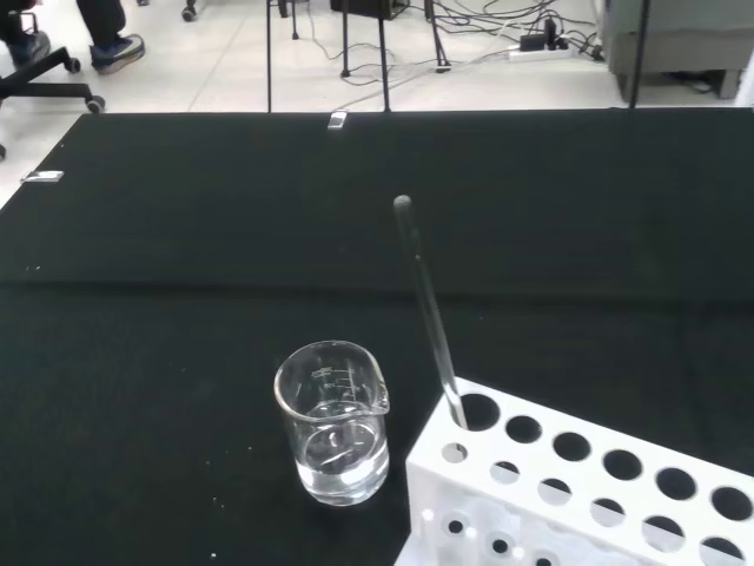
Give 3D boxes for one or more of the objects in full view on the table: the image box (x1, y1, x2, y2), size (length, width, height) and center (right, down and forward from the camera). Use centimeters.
glass beaker: [275, 341, 389, 506]; [6.6, 6.5, 9.9]; [-2.7, 9.7, 48.3] cm

